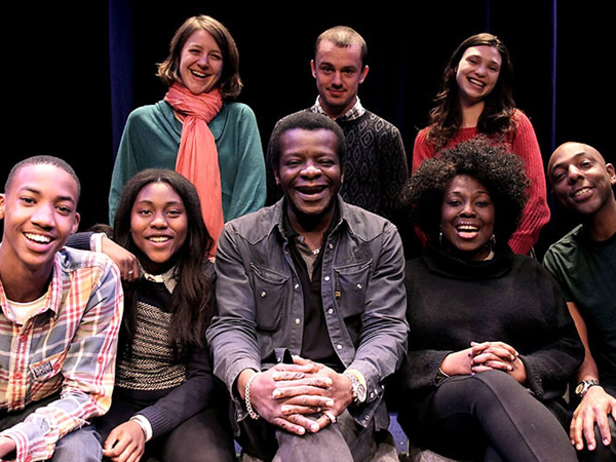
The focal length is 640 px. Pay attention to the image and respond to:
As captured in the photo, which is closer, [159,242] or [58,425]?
[58,425]

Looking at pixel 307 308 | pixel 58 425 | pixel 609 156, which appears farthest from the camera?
pixel 609 156

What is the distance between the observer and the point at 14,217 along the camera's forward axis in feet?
6.12

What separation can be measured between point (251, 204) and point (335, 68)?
0.72 m

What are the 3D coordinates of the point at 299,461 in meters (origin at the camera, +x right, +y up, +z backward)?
(-0.02, -0.62, -1.72)

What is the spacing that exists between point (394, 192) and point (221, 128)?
827 mm

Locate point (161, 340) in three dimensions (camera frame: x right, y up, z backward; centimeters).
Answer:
(-49, -37, -219)

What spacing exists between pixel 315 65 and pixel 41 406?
6.08 feet

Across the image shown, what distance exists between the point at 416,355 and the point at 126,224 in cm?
115

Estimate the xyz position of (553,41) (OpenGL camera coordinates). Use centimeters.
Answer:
(142, 109, -363)

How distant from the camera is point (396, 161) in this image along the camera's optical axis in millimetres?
2875

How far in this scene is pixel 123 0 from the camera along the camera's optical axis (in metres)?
3.77

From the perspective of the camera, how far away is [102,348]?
1.96 m

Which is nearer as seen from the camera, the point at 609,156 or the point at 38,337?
the point at 38,337

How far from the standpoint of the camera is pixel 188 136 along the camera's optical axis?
281 centimetres

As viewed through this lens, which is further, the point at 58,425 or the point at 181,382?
the point at 181,382

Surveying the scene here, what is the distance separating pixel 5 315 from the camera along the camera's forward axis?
1883mm

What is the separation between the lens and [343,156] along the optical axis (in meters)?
2.32

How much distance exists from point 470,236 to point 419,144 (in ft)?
2.70

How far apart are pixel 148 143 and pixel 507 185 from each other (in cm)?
155

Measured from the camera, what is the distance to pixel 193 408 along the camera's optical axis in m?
2.07

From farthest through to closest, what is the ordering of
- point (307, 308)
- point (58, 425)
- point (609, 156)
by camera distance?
point (609, 156) → point (307, 308) → point (58, 425)

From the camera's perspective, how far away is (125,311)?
2.19 meters
